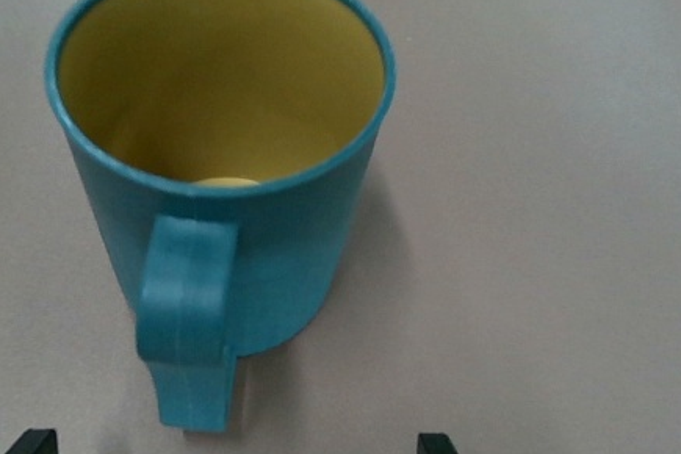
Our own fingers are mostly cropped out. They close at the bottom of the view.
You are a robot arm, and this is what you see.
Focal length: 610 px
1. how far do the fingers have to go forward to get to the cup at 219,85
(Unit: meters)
0.042 m ahead.
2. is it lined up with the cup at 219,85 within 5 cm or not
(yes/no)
no
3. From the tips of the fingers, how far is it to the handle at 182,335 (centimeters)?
6.1 cm, roughly.
